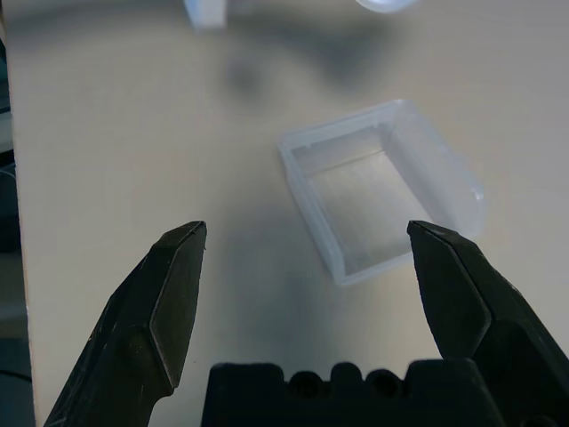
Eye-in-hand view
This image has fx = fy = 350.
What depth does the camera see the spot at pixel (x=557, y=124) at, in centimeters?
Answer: The camera is 29.9 centimeters from the spot at pixel (x=557, y=124).
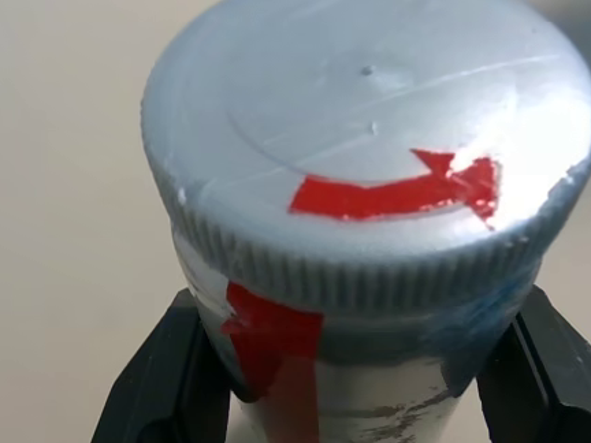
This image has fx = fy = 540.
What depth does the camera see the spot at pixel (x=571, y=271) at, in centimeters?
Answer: The camera is 21.0 centimeters from the spot at pixel (x=571, y=271).
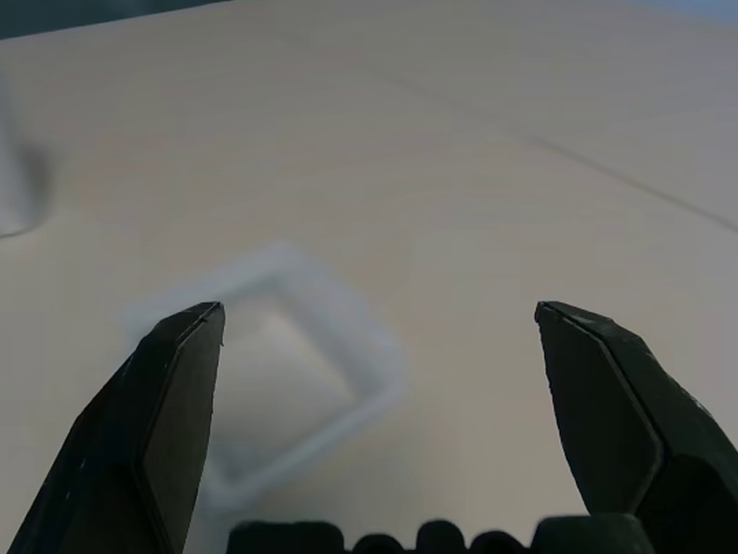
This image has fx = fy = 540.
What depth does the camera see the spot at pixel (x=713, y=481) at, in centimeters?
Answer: The camera is 7.3 centimeters from the spot at pixel (x=713, y=481).
